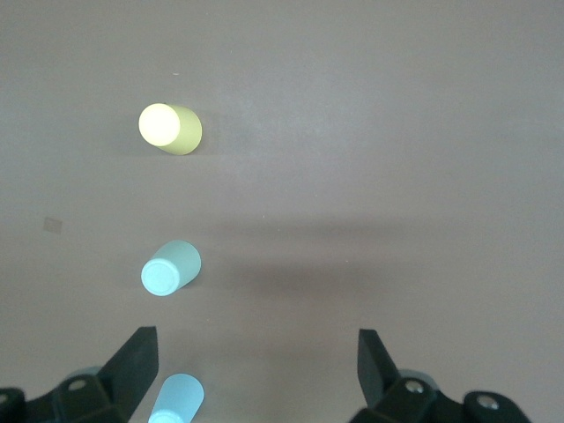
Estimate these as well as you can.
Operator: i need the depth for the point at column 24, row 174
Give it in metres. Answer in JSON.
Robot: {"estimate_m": 0.555}
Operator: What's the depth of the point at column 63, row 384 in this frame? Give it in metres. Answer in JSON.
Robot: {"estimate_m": 0.106}
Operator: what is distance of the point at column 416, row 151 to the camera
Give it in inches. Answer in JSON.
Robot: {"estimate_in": 21.1}
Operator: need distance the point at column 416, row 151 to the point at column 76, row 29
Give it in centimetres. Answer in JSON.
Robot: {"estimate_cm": 56.1}
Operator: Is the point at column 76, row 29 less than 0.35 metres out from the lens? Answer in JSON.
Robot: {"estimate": false}
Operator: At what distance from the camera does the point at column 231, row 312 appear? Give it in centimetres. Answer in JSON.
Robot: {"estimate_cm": 57.9}
